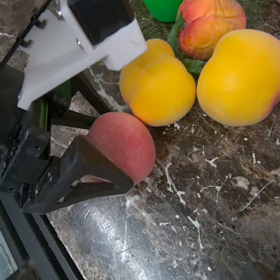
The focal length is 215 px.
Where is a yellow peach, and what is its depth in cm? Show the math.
Location: (155, 89)
Opposite edges: (127, 105), (183, 65)
Apparent size = √((183 − 127)² + (105 − 65)²) = 69 px
True size ≈ 6.5 cm
Depth = focal length × true size / apparent size = 215 × 6.5 / 69 = 20.3 cm
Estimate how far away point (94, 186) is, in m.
0.19
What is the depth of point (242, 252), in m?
0.20
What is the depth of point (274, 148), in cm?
21.7
